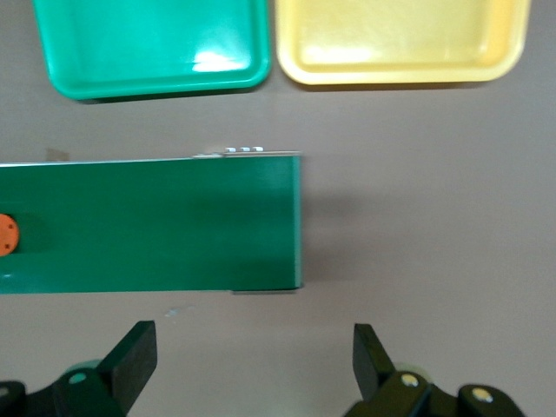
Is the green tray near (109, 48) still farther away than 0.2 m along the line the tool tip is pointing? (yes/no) Yes.
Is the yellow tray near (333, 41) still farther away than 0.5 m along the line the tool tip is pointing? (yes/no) No.
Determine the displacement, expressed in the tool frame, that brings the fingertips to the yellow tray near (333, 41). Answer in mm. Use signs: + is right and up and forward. (74, 228, 250)
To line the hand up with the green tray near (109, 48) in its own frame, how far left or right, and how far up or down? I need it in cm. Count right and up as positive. (-18.9, 22.2)
